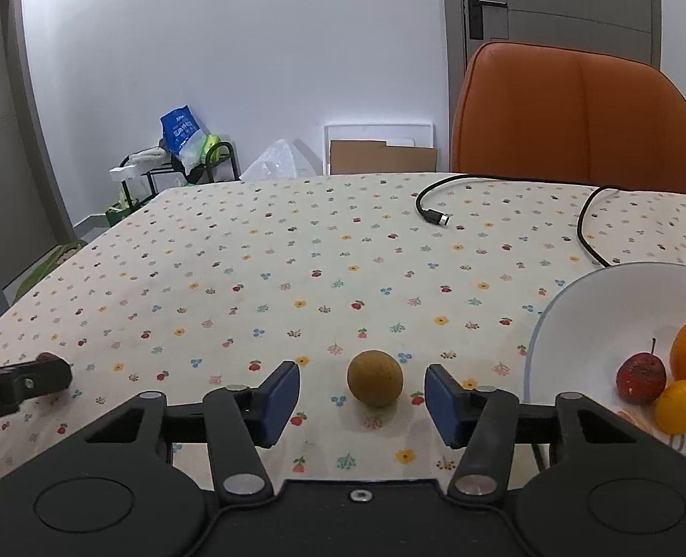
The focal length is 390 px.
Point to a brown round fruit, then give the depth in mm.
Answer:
(375,385), 171 mm

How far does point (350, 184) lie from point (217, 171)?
5.100 ft

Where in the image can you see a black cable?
(433, 215)

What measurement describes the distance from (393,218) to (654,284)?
0.219m

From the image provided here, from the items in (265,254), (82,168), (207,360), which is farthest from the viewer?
(82,168)

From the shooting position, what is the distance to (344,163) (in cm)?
160.9

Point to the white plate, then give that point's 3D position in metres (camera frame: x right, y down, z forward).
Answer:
(610, 297), at (0.137, 0.010, 0.171)

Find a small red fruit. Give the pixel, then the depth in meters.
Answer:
[640,379], 0.137 meters

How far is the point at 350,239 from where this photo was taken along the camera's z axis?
0.313 meters

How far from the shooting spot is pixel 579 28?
1.068 meters

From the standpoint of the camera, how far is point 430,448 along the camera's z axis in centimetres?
15.4

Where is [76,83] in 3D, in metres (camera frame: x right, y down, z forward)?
(-1.652, -1.181, 1.802)

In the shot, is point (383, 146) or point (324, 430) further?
point (383, 146)

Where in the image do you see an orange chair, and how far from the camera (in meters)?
(583, 122), 0.481 meters

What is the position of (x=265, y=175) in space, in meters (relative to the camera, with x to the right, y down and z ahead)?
(-0.319, -0.419, 1.566)

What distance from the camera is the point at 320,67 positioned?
147.6 centimetres

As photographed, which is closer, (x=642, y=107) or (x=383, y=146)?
(x=642, y=107)

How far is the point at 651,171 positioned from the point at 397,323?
0.540 metres

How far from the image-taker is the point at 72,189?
87.70 inches

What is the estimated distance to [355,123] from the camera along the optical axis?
156.2 centimetres

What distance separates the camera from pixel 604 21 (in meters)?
1.011

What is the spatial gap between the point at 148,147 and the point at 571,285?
2247mm
